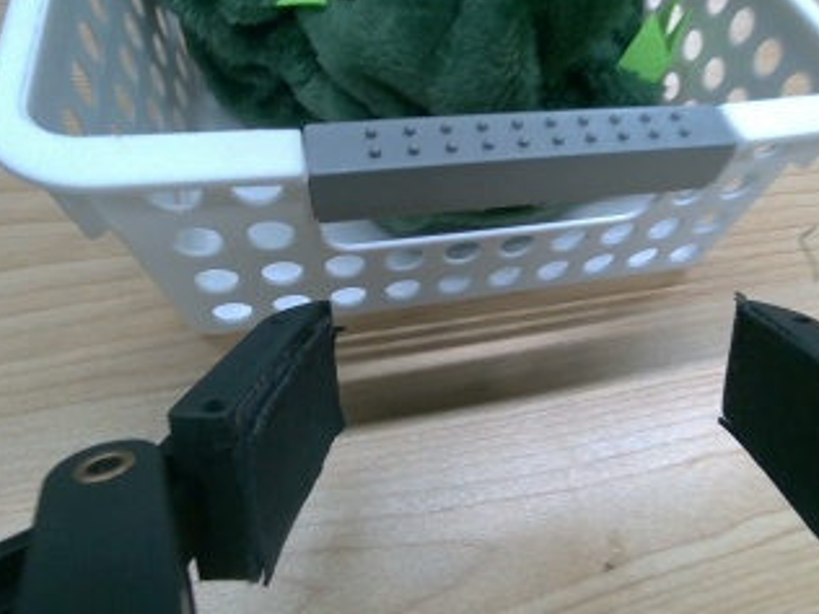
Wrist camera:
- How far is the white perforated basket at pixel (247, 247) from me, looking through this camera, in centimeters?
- ~11.6 cm
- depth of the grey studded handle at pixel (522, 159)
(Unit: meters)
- ~0.098 m
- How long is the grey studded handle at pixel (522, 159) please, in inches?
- ~3.1 in
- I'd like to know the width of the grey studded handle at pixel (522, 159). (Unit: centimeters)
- ~1.6 cm
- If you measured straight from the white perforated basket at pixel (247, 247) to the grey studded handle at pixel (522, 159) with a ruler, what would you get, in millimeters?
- ~60 mm
